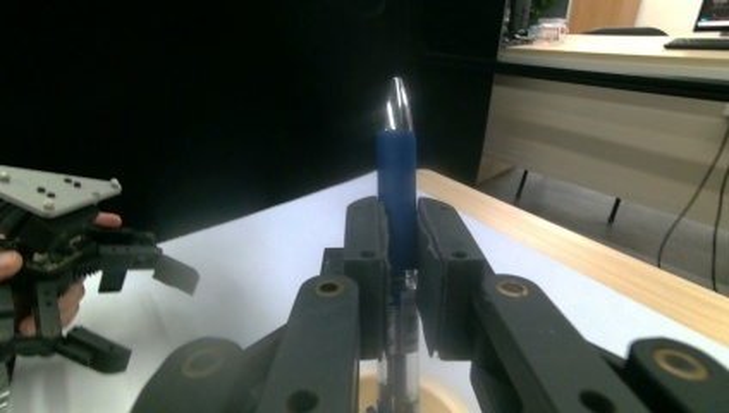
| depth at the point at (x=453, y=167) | 136 cm. |
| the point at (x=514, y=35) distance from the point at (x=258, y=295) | 169 cm. |
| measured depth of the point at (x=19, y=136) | 64 cm. |
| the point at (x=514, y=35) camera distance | 163 cm. |
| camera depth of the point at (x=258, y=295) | 39 cm. |
